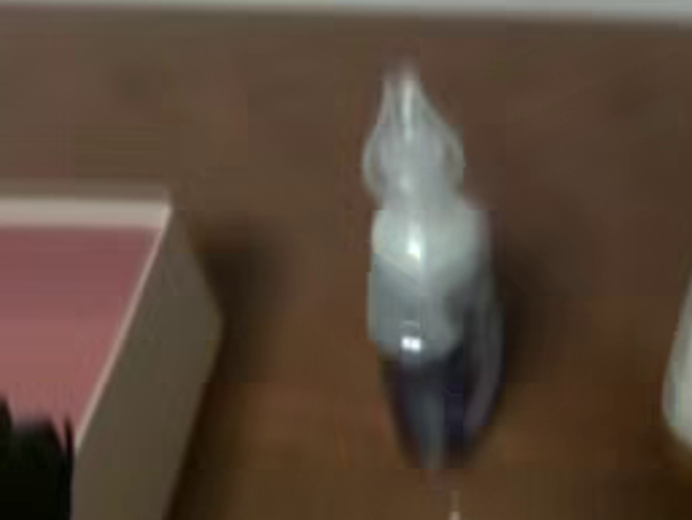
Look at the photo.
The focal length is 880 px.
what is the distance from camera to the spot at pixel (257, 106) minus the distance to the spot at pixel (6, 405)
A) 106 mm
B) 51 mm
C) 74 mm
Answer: A) 106 mm
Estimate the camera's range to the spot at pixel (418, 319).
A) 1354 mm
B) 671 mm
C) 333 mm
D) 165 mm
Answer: C) 333 mm
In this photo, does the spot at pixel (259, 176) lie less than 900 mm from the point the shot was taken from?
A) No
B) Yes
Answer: B) Yes
